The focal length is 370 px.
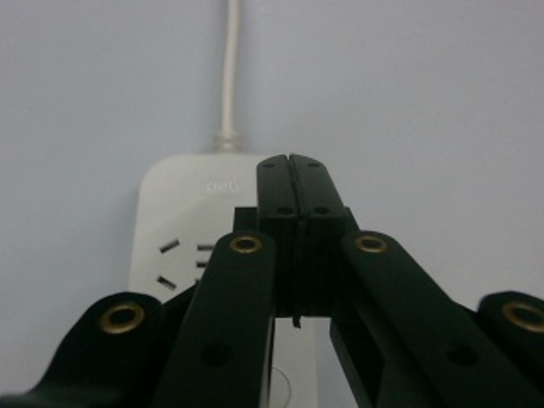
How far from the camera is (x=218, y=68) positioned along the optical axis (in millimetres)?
208

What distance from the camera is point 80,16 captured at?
0.221 meters

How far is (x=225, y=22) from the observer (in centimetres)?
22.1

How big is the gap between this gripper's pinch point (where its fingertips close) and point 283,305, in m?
0.033

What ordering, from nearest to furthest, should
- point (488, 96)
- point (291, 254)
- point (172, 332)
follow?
1. point (172, 332)
2. point (291, 254)
3. point (488, 96)

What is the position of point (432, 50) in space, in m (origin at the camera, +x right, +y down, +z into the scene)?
(0.094, -0.090, 0.218)

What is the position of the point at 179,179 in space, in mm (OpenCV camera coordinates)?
(-38, -10, 150)

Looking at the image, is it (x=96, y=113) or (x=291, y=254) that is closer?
(x=291, y=254)

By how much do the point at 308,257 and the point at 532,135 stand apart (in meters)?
0.180

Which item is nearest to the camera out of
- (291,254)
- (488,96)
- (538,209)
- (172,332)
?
(172,332)

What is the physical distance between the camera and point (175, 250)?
139 mm

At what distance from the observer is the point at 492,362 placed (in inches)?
1.99

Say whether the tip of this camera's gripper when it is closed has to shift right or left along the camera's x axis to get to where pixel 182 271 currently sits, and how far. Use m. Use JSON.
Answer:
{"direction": "left", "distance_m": 0.040}

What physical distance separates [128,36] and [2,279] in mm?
148

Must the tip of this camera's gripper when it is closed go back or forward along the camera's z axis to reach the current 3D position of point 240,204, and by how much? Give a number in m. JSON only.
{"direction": "forward", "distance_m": 0.035}

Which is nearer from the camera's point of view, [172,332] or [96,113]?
[172,332]

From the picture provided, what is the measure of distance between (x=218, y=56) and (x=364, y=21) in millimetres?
92

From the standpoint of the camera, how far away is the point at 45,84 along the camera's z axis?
202 mm

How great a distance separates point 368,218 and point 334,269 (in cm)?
10.4

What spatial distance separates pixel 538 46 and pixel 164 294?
0.819ft

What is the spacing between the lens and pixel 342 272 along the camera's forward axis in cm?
7.6

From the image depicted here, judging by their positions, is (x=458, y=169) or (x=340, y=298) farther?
(x=458, y=169)

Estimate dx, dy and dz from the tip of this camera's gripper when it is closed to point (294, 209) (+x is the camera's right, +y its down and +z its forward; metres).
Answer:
(-0.002, -0.001, -0.027)

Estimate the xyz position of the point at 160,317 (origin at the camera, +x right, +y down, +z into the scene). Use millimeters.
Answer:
(-19, 19, 61)

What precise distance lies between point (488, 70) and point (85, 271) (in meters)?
0.239

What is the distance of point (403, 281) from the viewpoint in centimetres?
6.7

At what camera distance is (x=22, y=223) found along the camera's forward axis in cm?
17.0
